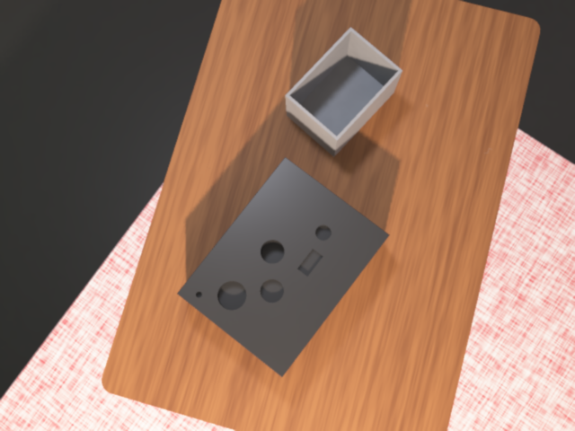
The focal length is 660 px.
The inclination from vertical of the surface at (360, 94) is 90 degrees.
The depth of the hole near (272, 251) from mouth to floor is 2.1 centimeters.
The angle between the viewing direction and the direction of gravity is 10 degrees.
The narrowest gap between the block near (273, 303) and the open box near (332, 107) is 4.6 centimeters.
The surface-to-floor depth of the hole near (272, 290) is 0.8 centimeters.
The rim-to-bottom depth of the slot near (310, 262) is 0.4 centimeters.
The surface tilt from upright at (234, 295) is 90 degrees.
